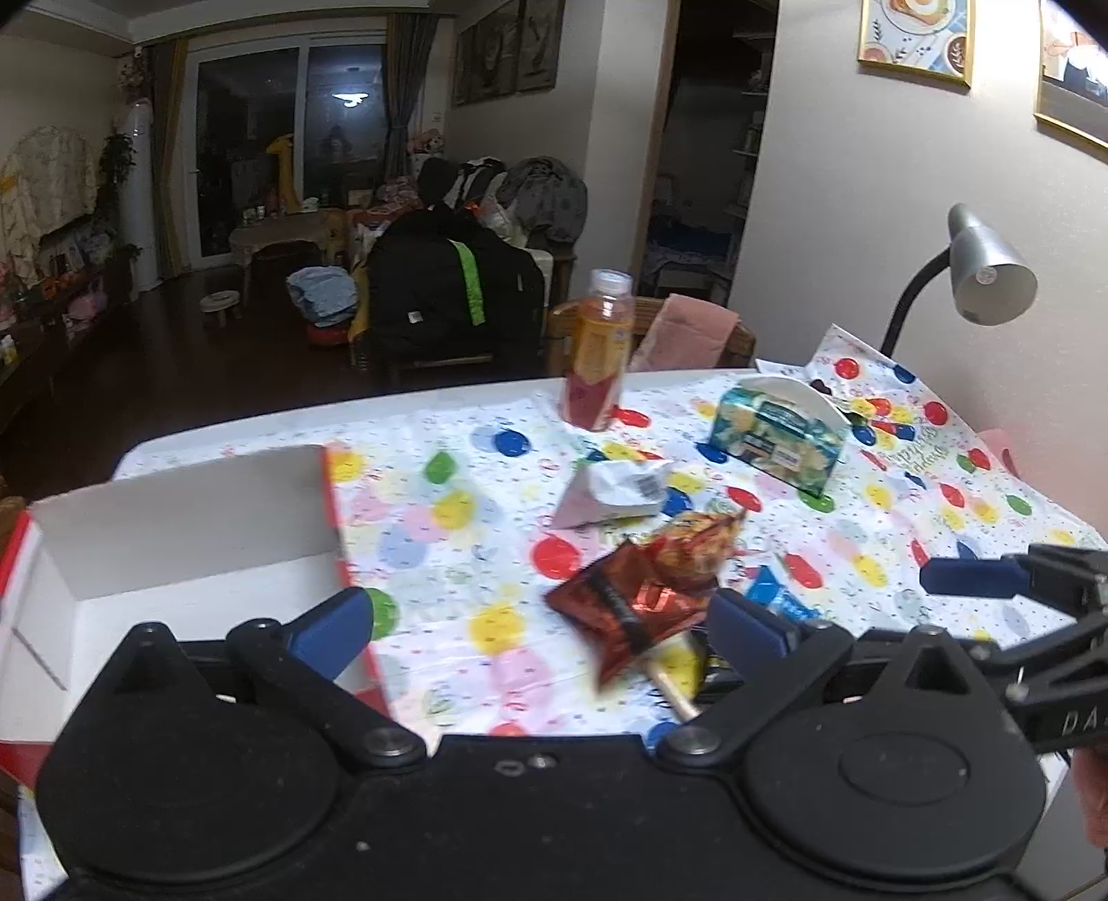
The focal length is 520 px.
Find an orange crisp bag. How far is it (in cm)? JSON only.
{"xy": [699, 545], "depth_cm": 35.0}
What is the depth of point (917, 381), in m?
0.686
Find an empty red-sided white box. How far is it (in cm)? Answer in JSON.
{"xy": [172, 527], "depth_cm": 32.5}
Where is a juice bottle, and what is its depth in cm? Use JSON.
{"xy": [599, 351], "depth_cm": 54.9}
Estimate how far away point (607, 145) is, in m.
1.849
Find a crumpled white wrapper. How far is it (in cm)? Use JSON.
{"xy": [615, 489], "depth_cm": 47.8}
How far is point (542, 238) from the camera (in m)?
2.005
